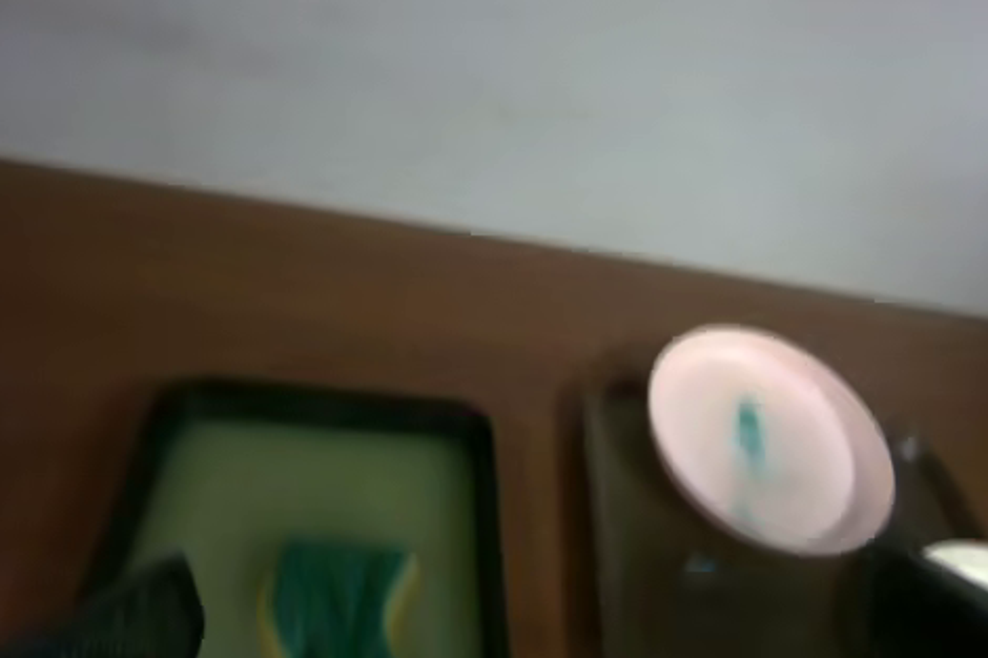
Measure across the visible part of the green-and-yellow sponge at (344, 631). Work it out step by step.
Actual size ≈ 6.1 cm
Edge pixels: (259, 631), (394, 631)
Size in pixels = 394 − 259 = 135 px
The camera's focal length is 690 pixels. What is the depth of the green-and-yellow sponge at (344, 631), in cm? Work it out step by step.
Distance = focal length × actual size ÷ size in pixels = 690 × 6.1 ÷ 135 = 31.2 cm
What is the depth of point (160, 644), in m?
0.085
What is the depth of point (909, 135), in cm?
62.0
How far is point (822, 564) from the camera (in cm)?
45.2
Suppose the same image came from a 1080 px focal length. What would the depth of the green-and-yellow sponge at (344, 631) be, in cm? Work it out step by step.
Distance = focal length × actual size ÷ size in pixels = 1080 × 6.1 ÷ 135 = 48.8 cm
